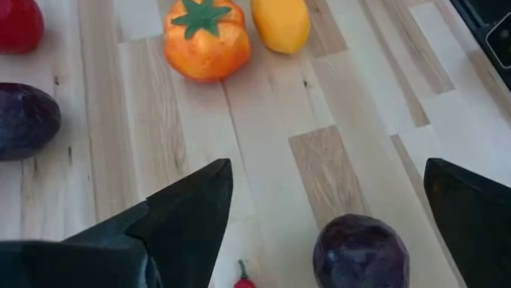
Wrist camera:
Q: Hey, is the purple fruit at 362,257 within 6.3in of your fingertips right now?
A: Yes.
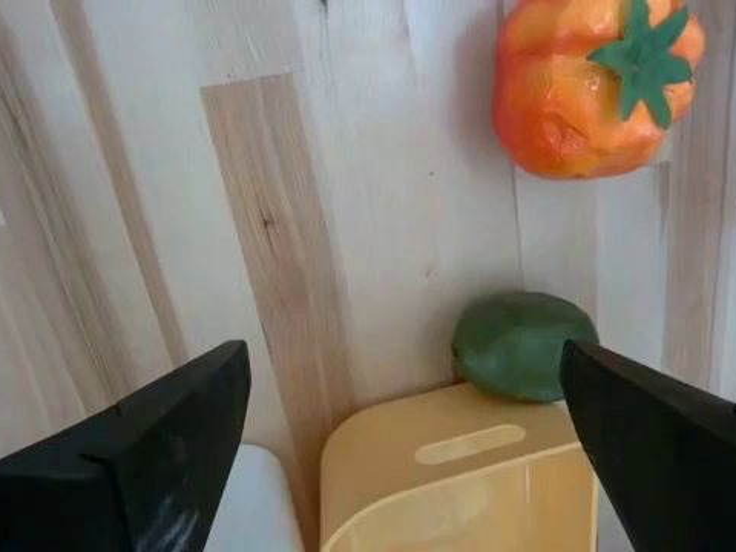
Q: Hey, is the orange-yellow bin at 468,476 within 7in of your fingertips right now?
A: Yes.
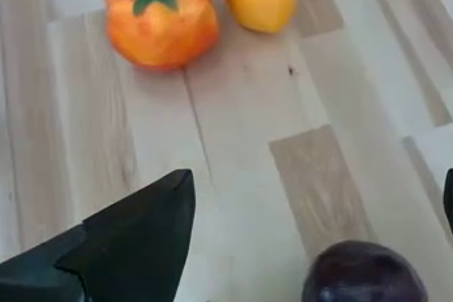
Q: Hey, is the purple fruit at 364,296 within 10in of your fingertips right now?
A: Yes.
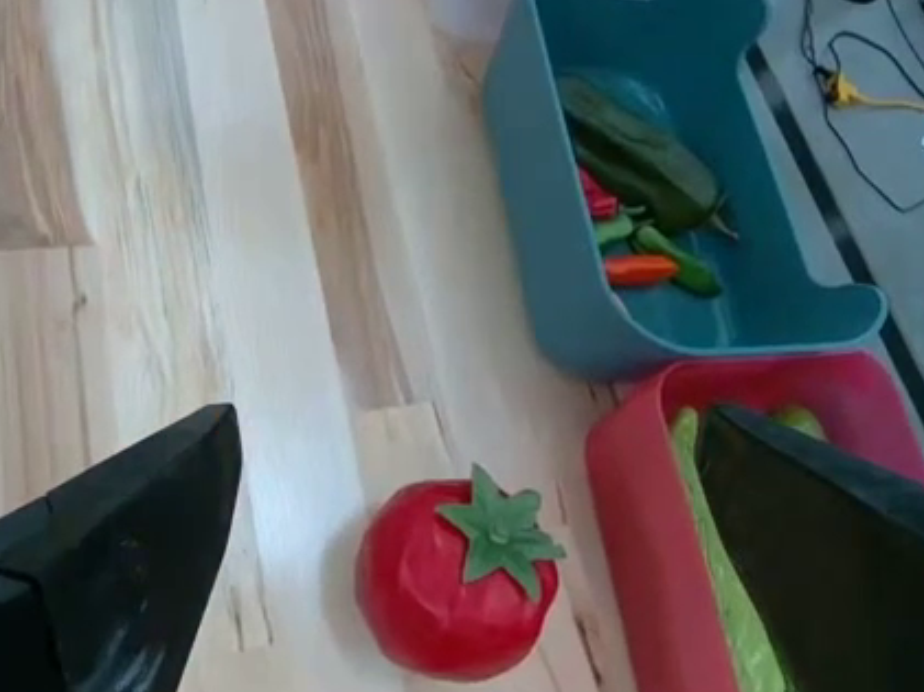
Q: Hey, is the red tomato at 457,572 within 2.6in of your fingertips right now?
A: No.
